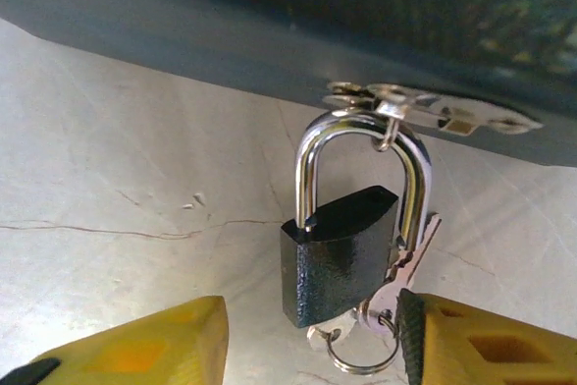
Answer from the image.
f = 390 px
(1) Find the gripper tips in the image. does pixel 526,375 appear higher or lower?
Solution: lower
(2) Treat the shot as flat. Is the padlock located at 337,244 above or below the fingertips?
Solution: above
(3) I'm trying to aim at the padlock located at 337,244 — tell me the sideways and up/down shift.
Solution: right 0.005 metres, up 0.020 metres
